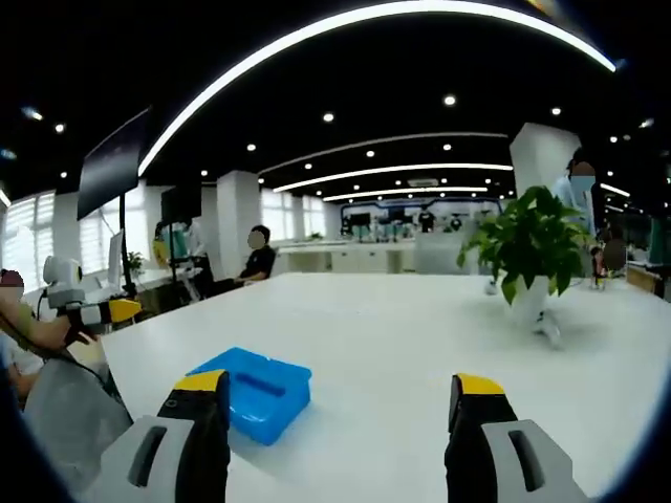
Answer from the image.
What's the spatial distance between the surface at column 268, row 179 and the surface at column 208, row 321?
199.8 inches

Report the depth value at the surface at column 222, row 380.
4.9 inches

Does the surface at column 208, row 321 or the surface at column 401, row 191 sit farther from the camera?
the surface at column 401, row 191

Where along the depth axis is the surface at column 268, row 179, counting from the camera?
193.9 inches

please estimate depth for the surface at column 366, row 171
183.5 inches

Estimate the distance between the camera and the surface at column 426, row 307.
24.4 inches

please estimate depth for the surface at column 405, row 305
26.1 inches

